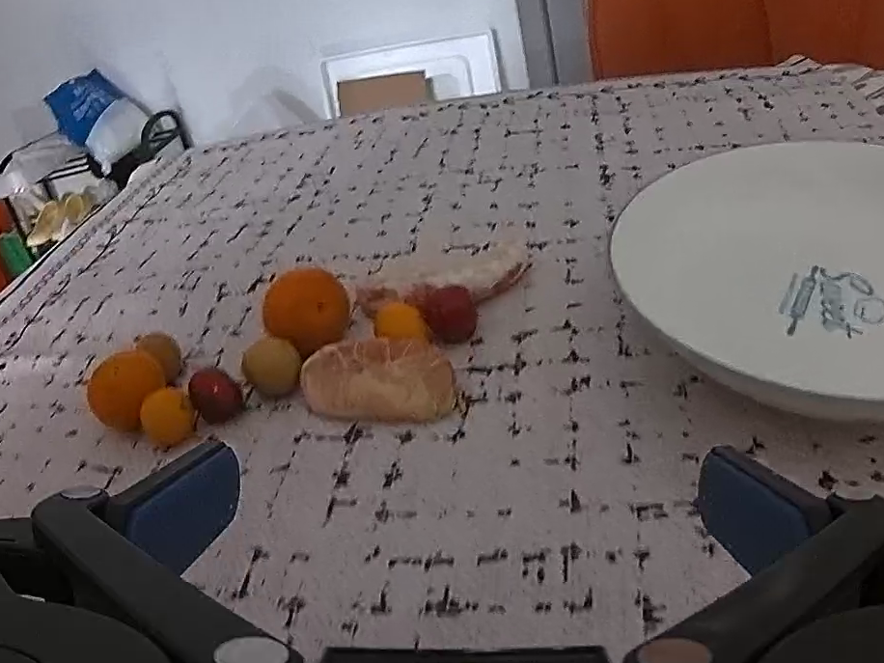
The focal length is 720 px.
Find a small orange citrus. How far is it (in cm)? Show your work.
Location: (302, 304)
Edge pixels: (271, 285), (345, 333)
Size in pixels = √((345 − 271)² + (333 − 285)²) = 88 px
True size ≈ 4.1 cm
Distance = focal length × true size / size in pixels = 720 × 4.1 / 88 = 33.5 cm
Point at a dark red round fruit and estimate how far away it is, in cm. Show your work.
Location: (447, 308)
Edge pixels: (439, 289), (463, 341)
Size in pixels = √((463 − 439)² + (341 − 289)²) = 57 px
True size ≈ 2.6 cm
Distance = focal length × true size / size in pixels = 720 × 2.6 / 57 = 32.8 cm
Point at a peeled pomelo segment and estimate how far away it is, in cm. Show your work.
Location: (377, 378)
Edge pixels: (378, 339), (378, 422)
Size in pixels = 422 − 339 = 83 px
True size ≈ 3.5 cm
Distance = focal length × true size / size in pixels = 720 × 3.5 / 83 = 30.4 cm
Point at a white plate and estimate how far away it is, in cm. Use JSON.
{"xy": [828, 278], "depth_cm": 29.9}
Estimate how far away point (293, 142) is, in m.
0.617
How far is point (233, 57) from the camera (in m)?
1.851
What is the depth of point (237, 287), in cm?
39.6
